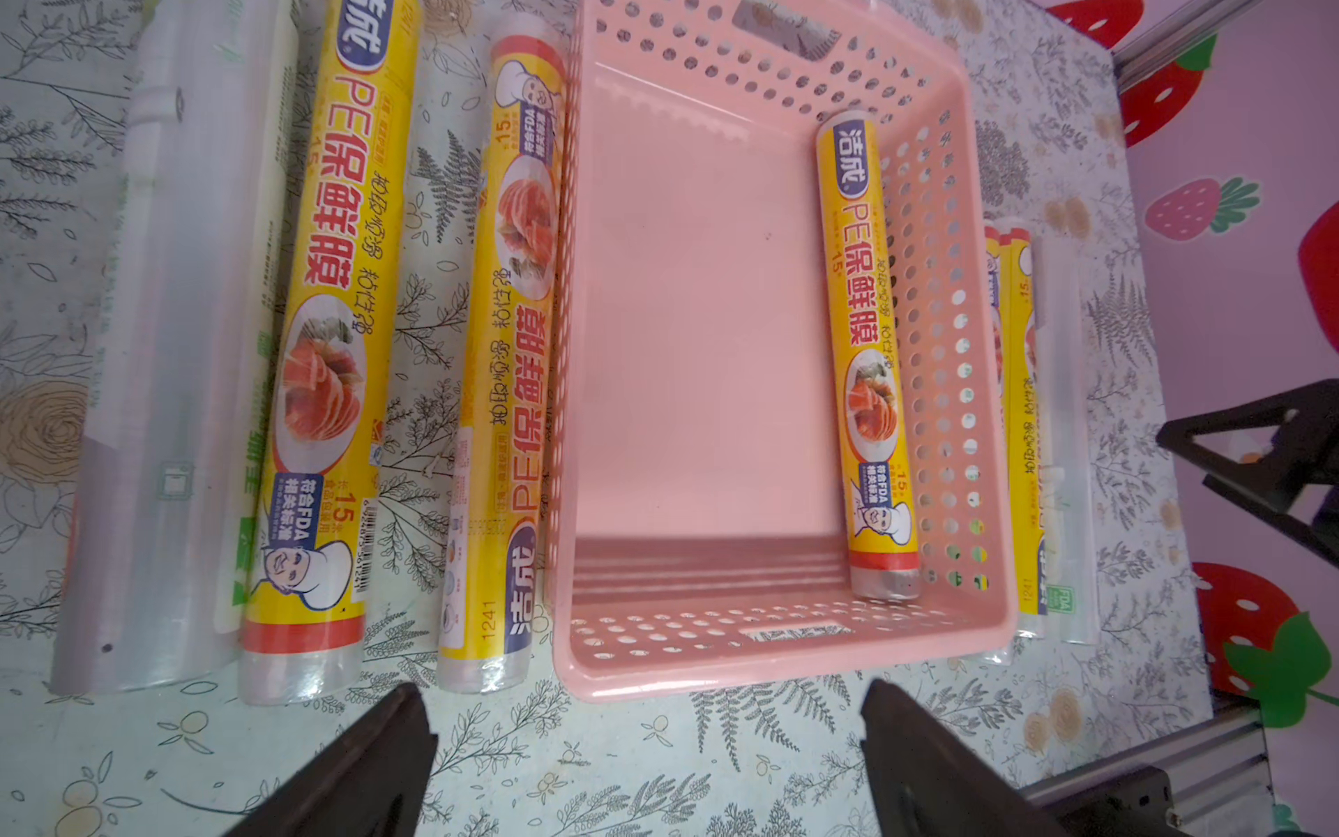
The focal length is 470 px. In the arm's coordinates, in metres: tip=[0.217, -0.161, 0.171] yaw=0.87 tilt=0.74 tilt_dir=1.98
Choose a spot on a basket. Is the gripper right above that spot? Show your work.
Basket: at (699, 579)
Spot straight below the gripper: (570, 620)
Offset right in the image ≈ 0.091 m
Offset up in the image ≈ 0.001 m
Image right, in the arm's axes = (cos(yaw), sin(yaw)) = (cos(0.87), sin(0.87)) = (0.645, 0.764)
Image up, in the arm's axes = (-sin(yaw), cos(yaw)) = (-0.764, 0.645)
Move = offset right × image right + offset up × image up = 0.091 × (0.645, 0.764) + 0.001 × (-0.764, 0.645) = (0.058, 0.070) m
Goal = tip + move = (0.217, -0.161) + (0.058, 0.070) = (0.275, -0.091) m
Length of the move = √(0.058² + 0.070²) = 0.091 m
Lined up (within 0.02 m)? 0.091 ≥ 0.02, so no
